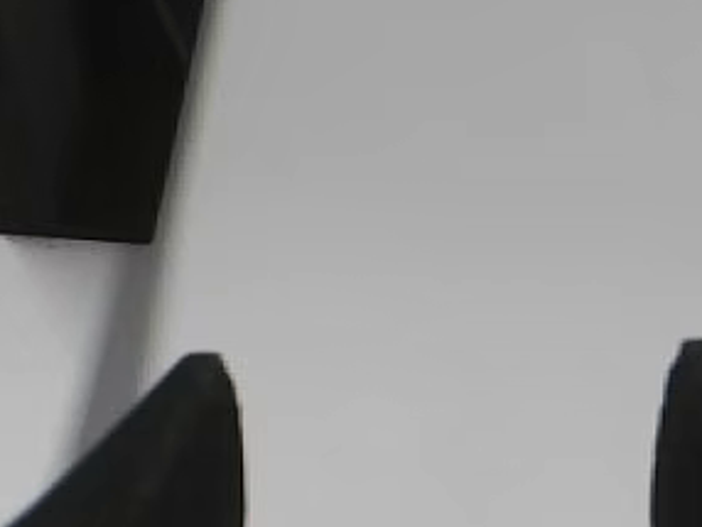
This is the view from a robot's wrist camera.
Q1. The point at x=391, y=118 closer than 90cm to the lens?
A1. Yes

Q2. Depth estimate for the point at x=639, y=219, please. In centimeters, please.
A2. Depth: 41.8cm.

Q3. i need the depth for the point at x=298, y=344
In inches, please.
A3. The camera is 15.3in from the point at x=298, y=344.

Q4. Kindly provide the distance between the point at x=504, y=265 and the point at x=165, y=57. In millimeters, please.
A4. Straight line: 146mm.

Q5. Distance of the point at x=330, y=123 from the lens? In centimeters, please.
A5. Maybe 43.7cm.

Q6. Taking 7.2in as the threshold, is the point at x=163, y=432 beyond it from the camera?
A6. No

